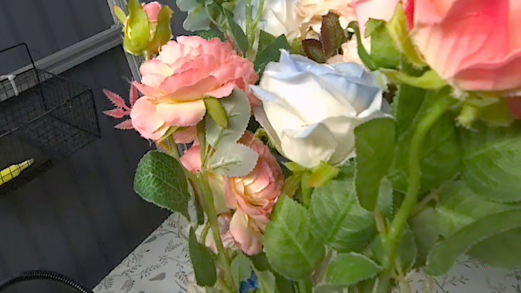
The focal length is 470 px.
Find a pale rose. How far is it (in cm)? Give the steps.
Position in the image: (196, 70)
Edge pixels: (131, 116), (234, 49)
Apparent size = √((234 − 131)² + (116 − 49)²) = 123 px
Physical size ≈ 6.8 cm
Depth = focal length × physical size / apparent size = 470 × 6.8 / 123 = 26.0 cm
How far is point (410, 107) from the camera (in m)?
0.187
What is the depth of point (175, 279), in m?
0.819
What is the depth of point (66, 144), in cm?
76.3
